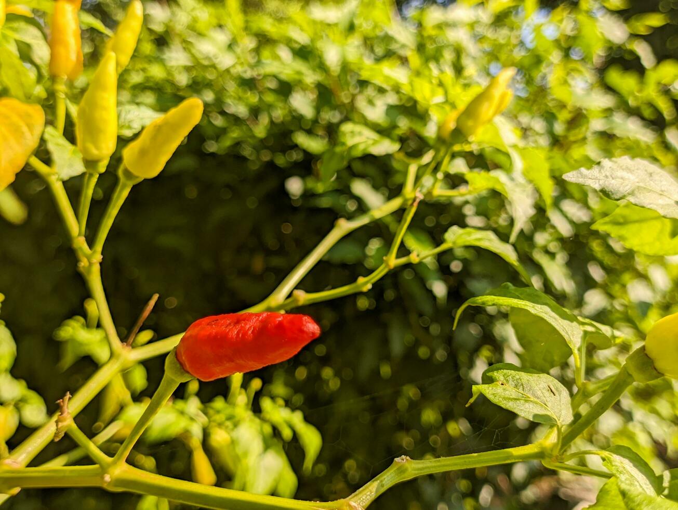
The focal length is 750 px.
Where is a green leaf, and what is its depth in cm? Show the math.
Pixel: (533, 307)
Endpoints: (471, 298), (581, 331)
Size in the image = sqrt((581 - 471)^2 + (331 - 298)^2) = 115 px
Actual size: about 2.6 cm
Distance from the camera = focal length * actual size / size in the image = 750 * 2.6 / 115 = 17.0 cm
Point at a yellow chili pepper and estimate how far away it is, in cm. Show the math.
Pixel: (100, 113)
Endpoints: (93, 160), (109, 52)
Size in the image = sqrt((109 - 93)^2 + (160 - 52)^2) = 109 px
Actual size: about 2.6 cm
Distance from the camera = focal length * actual size / size in the image = 750 * 2.6 / 109 = 17.9 cm
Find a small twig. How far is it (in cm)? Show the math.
Pixel: (142, 319)
Endpoints: (126, 345), (157, 293)
Size in the image = sqrt((157 - 126)^2 + (345 - 293)^2) = 61 px
Actual size: about 1.6 cm
Distance from the camera = focal length * actual size / size in the image = 750 * 1.6 / 61 = 19.7 cm
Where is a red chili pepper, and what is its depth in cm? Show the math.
Pixel: (242, 343)
Endpoints: (176, 355), (319, 327)
Size in the image = sqrt((319 - 176)^2 + (355 - 327)^2) = 146 px
Actual size: about 2.8 cm
Distance from the camera = focal length * actual size / size in the image = 750 * 2.8 / 146 = 14.4 cm
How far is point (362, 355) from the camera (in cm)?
29.1
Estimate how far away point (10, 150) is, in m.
0.16
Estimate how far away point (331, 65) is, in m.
0.29
